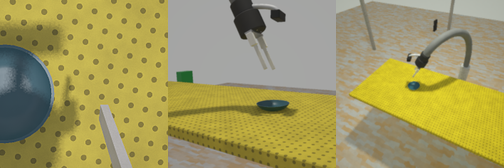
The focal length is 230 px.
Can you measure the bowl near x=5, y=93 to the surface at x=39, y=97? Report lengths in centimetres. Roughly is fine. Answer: 4 cm
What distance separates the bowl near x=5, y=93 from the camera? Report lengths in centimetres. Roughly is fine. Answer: 24 cm
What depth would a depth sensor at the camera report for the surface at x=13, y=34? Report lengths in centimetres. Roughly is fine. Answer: 25 cm
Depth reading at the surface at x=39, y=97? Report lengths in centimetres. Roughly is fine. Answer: 25 cm
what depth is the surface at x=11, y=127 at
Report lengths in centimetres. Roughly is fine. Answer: 24 cm
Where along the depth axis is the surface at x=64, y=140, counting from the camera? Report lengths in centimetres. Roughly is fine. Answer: 27 cm
